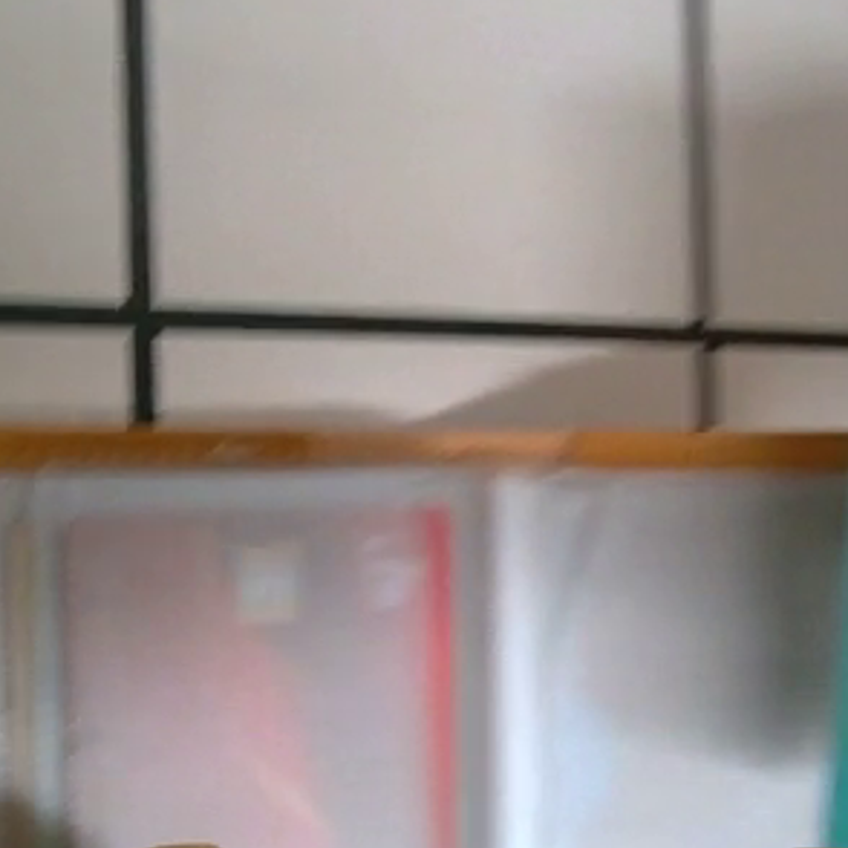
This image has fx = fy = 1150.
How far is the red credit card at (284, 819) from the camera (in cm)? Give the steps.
Actual size ≈ 5.4 cm
Endpoints: (70, 824), (454, 816)
Size in the image = √((454 − 70)² + (824 − 816)²) = 384 px
Distance from the camera = focal length × actual size / size in the image = 1150 × 5.4 / 384 = 16.2 cm
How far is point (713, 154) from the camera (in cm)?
20.8
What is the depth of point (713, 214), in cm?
20.8
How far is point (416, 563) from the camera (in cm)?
16.7
